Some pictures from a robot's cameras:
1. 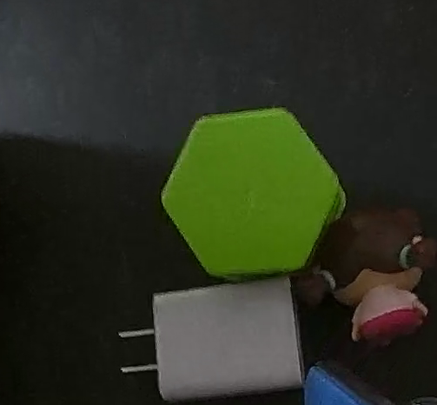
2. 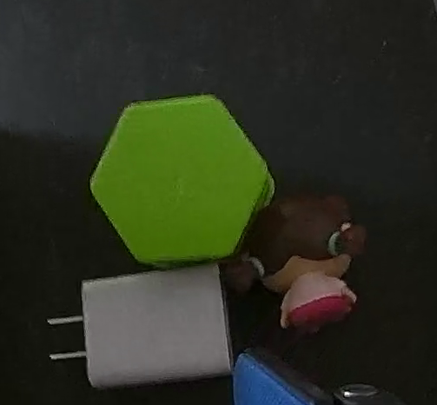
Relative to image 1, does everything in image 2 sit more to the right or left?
left
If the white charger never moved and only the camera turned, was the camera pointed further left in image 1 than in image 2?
yes
